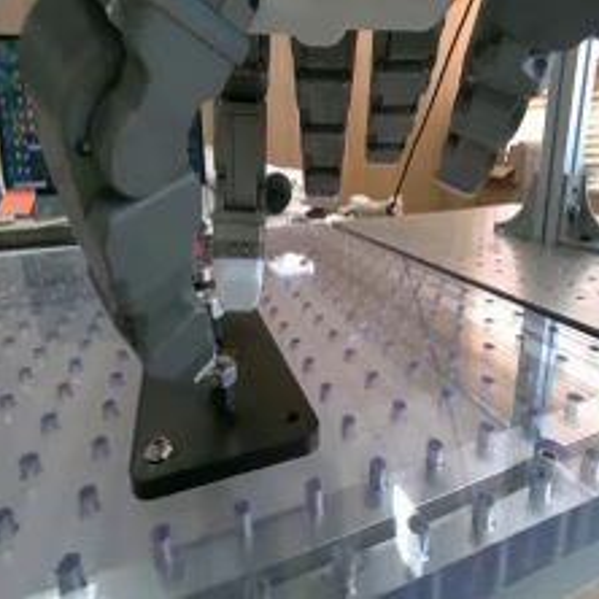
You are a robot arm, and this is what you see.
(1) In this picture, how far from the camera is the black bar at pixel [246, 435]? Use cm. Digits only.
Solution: 13.8
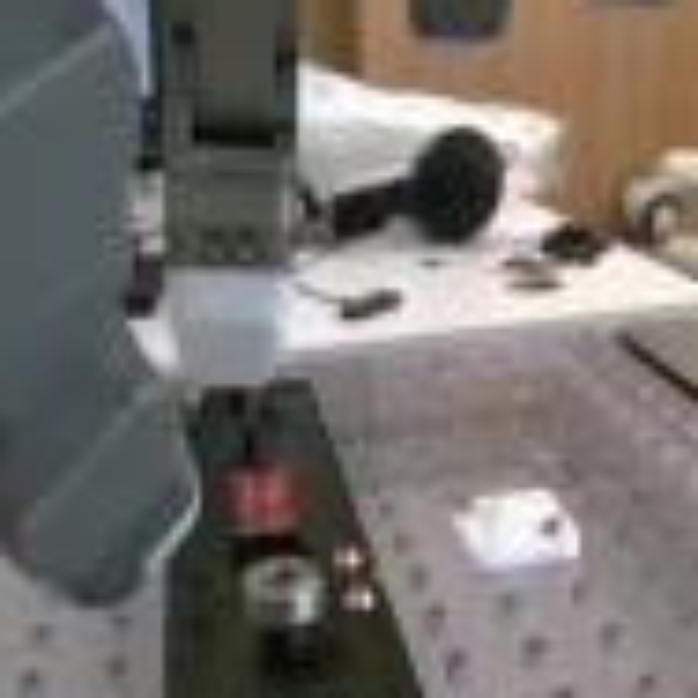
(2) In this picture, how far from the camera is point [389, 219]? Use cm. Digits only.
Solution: 124.7
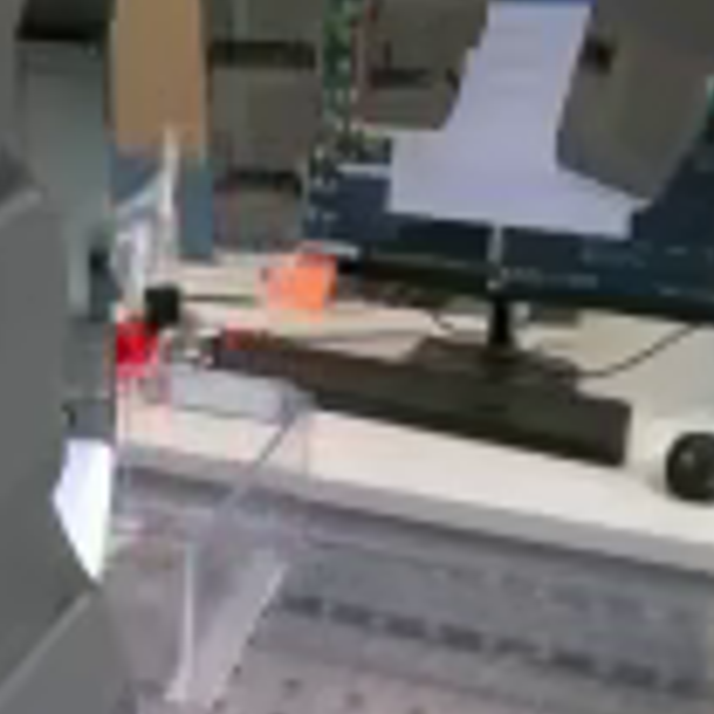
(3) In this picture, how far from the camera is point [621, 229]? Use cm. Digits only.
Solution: 109.4
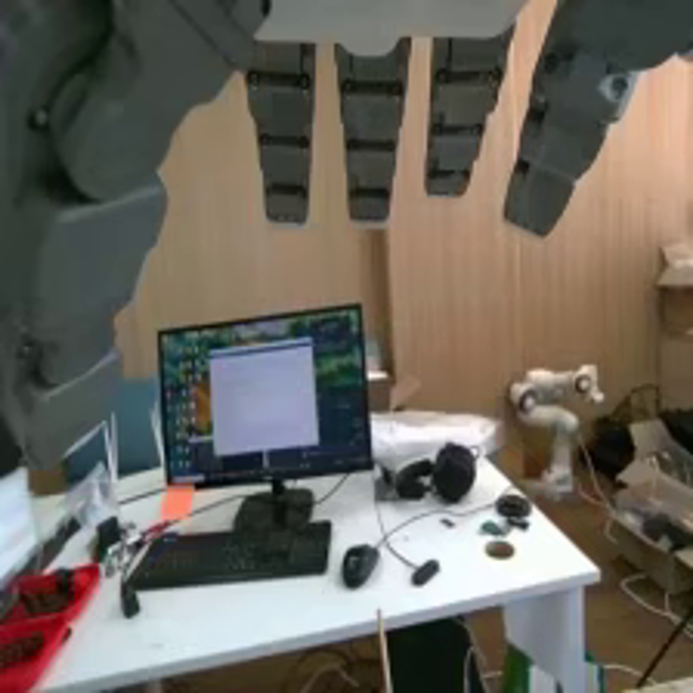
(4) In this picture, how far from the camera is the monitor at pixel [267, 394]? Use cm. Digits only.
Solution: 108.7
